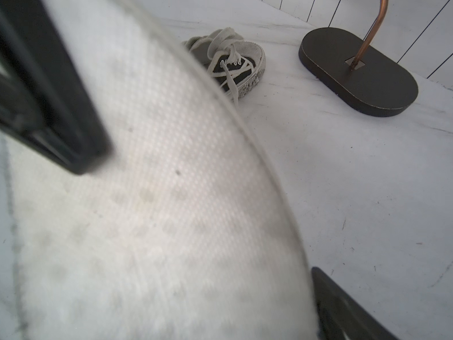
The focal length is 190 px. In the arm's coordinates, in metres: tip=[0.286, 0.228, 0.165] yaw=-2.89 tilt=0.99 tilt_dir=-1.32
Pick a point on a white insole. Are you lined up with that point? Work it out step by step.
White insole: at (158, 192)
Spot straight below the gripper: (218, 285)
Gap right in the picture ≈ -0.019 m
Gap up in the picture ≈ 0.019 m
Picture right, in the arm's axes = (cos(yaw), sin(yaw)) = (cos(-2.89), sin(-2.89)) = (-0.969, -0.249)
Picture up, in the arm's axes = (-sin(yaw), cos(yaw)) = (0.249, -0.969)
Move = gap right × picture right + gap up × picture up = -0.019 × (-0.969, -0.249) + 0.019 × (0.249, -0.969) = (0.023, -0.014) m
Goal = tip + move = (0.286, 0.228) + (0.023, -0.014) = (0.309, 0.214) m
Length of the move = √(0.023² + (-0.014)²) = 0.027 m
Lined up (within 0.02 m)? 0.027 ≥ 0.02, so no
